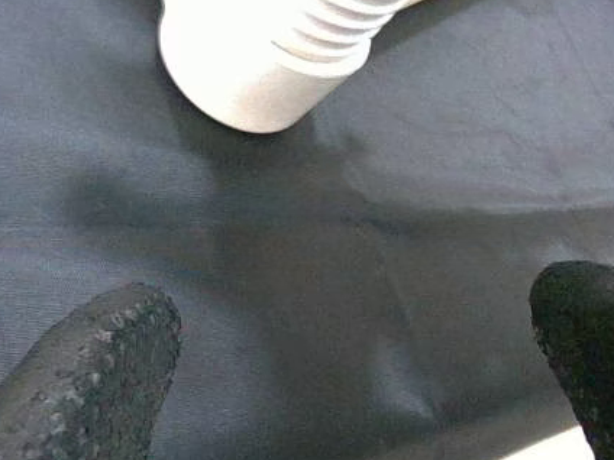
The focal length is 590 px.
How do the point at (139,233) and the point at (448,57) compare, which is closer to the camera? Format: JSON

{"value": "point at (139,233)"}

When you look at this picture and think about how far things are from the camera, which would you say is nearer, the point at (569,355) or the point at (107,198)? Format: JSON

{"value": "point at (569,355)"}

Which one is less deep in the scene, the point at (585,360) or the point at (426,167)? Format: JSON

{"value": "point at (585,360)"}

